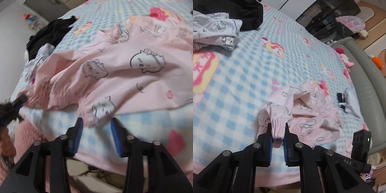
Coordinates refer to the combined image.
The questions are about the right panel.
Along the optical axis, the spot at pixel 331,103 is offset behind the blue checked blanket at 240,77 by 273 mm.
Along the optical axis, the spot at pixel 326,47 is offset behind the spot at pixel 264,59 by 740 mm.
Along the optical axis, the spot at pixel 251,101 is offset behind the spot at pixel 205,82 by 57 mm.
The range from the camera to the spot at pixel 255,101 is 193 mm.
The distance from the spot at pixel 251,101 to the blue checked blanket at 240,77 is 62 mm.
